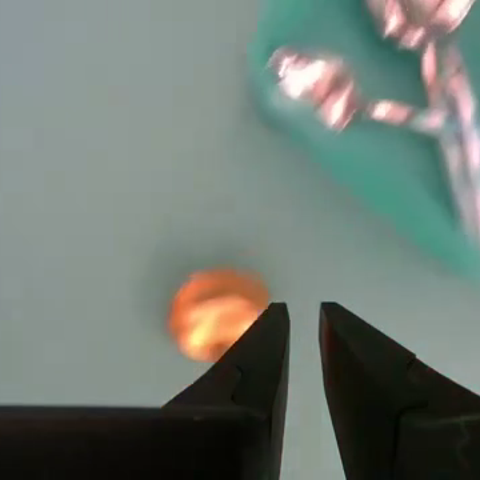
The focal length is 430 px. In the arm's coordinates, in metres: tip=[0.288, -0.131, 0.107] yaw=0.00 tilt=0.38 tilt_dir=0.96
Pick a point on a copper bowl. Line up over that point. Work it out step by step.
Copper bowl: at (215, 310)
Spot straight below the gripper: (230, 272)
Gap right in the image ≈ -0.009 m
Gap up in the image ≈ -0.017 m
Image right, in the arm's axes = (cos(yaw), sin(yaw)) = (cos(0.00), sin(0.00)) = (1.000, 0.000)
Image up, in the arm's axes = (-sin(yaw), cos(yaw)) = (0.000, 1.000)
Move = gap right * image right + gap up * image up = -0.009 * (1.000, 0.000) + (-0.017) * (0.000, 1.000) = (-0.009, -0.017) m
Goal = tip + move = (0.288, -0.131) + (-0.009, -0.017) = (0.279, -0.148) m
Length of the move = sqrt((-0.009)^2 + (-0.017)^2) = 0.019 m
Lined up before moving (within 0.02 m)? 0.019 < 0.02, so yes
